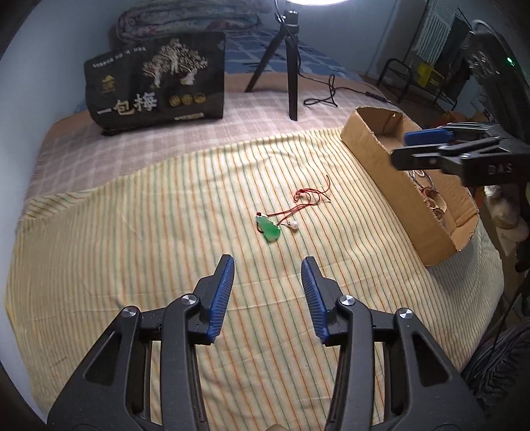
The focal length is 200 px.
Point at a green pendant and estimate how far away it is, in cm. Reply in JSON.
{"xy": [271, 231], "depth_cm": 21.4}
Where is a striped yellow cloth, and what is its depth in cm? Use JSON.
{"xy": [136, 240], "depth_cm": 18.5}
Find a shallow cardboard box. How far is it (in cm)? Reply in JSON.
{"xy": [376, 141], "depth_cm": 23.5}
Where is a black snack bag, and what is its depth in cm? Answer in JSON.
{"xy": [157, 81], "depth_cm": 22.9}
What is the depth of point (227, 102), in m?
0.343
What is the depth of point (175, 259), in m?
0.184
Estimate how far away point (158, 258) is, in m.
0.180
